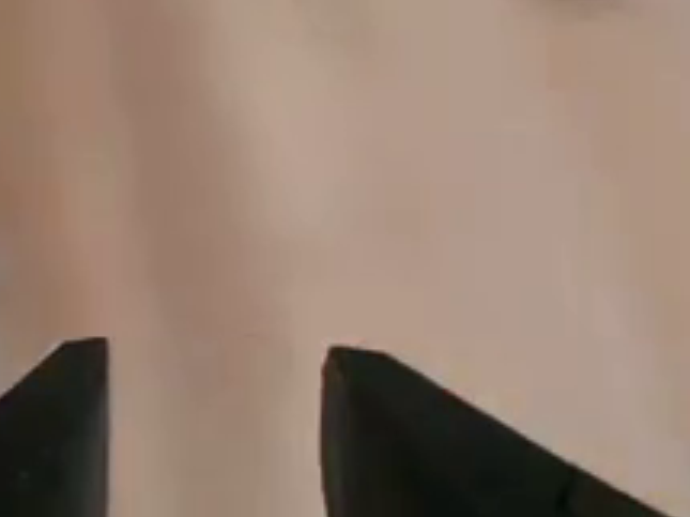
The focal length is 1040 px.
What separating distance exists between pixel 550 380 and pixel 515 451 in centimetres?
20.8

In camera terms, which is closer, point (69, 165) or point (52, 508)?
point (52, 508)

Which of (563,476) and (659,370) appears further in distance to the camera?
(659,370)

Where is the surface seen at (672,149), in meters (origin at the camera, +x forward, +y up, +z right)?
(0.324, 0.032, 0.090)

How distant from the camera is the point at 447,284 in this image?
0.293 metres

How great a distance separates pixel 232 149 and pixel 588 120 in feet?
0.342

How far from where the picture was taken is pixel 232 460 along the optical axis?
0.261 meters

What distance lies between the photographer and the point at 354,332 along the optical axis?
0.924ft

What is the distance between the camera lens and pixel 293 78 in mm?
310

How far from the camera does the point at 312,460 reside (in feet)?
0.872

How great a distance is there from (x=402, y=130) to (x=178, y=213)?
0.231ft

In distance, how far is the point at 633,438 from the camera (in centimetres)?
28.6

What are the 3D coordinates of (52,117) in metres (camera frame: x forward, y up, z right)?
(0.289, 0.040, -0.083)

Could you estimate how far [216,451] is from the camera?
0.858 feet

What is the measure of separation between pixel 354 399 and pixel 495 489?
0.068 feet

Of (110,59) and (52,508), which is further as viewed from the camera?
(110,59)

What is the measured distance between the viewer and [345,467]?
0.322ft

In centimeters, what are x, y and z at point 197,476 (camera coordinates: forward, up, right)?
(25.8, -5.4, -3.7)

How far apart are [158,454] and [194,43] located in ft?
0.404

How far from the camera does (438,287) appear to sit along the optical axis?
292mm

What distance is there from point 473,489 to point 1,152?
0.234 metres

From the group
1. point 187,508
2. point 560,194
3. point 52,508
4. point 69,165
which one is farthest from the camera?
point 560,194

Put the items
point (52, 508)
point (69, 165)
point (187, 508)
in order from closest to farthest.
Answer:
point (52, 508) → point (187, 508) → point (69, 165)
